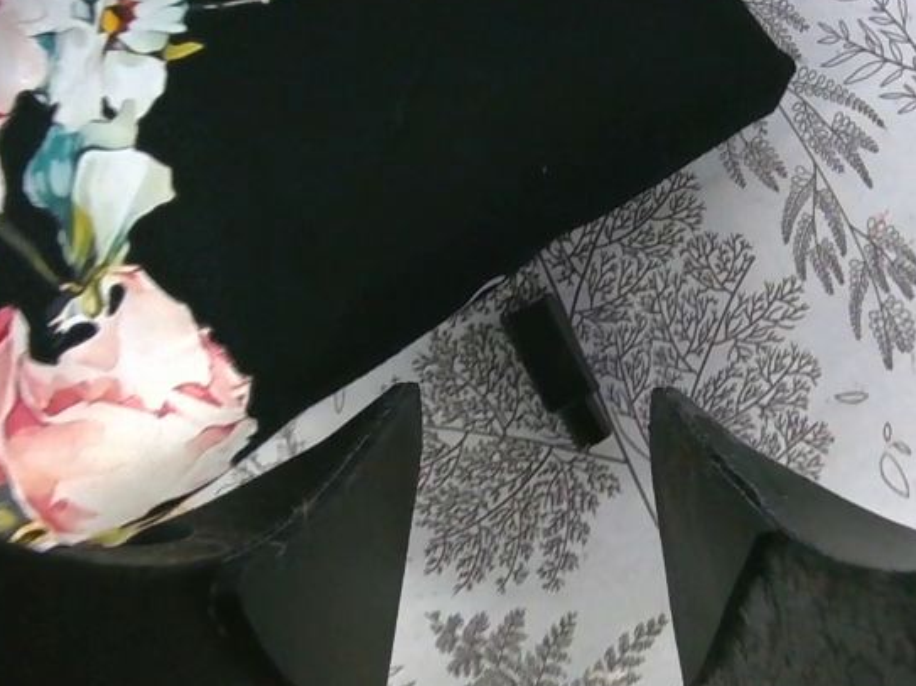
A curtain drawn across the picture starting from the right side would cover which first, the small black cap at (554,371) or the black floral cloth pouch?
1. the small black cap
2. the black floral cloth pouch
1.

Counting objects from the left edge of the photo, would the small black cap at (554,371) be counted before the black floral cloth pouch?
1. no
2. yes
1.

